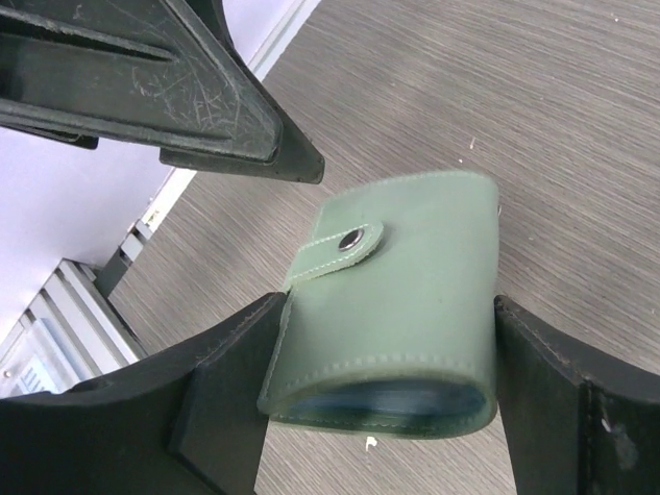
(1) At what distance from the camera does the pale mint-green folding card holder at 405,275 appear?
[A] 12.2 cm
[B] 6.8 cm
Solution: [A] 12.2 cm
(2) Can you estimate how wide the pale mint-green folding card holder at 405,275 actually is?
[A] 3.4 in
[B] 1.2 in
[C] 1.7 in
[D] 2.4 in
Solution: [D] 2.4 in
